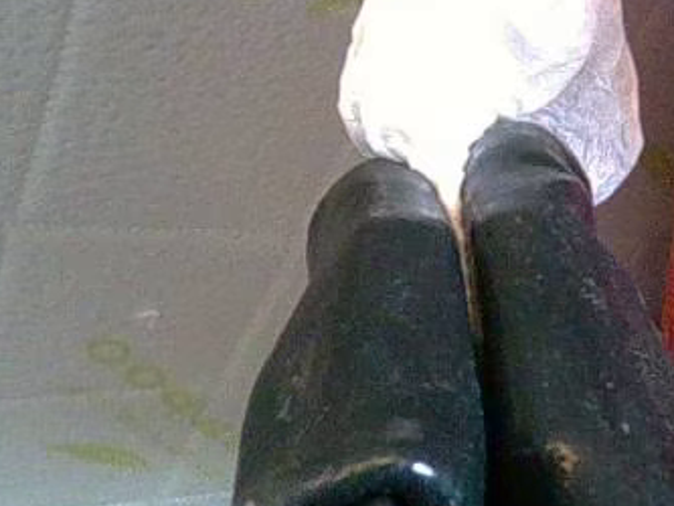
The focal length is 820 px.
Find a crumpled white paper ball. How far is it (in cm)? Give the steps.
Pixel: (492, 51)
Edges: (341, 74), (629, 45)
Size in pixels = √((629 - 341)² + (74 - 45)²) = 289 px
Real size ≈ 3.8 cm
Distance from the camera = focal length × real size / size in pixels = 820 × 3.8 / 289 = 10.8 cm
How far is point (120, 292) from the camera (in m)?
0.304
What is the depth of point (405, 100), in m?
0.096
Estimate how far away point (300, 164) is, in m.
0.288
